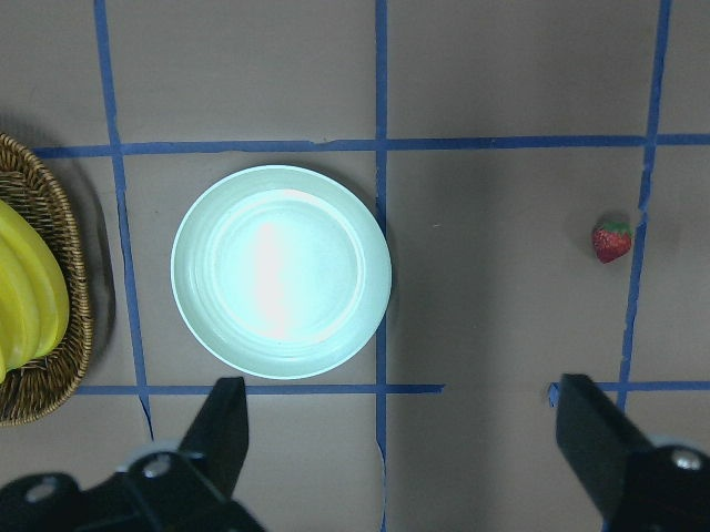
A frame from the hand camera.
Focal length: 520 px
Not the length, the width: how wide is the pale green plate at pixel (282, 266)? A rough figure will do. About 20 cm
From the camera, how far is the pale green plate at pixel (282, 266)? A rough figure will do. About 48 cm
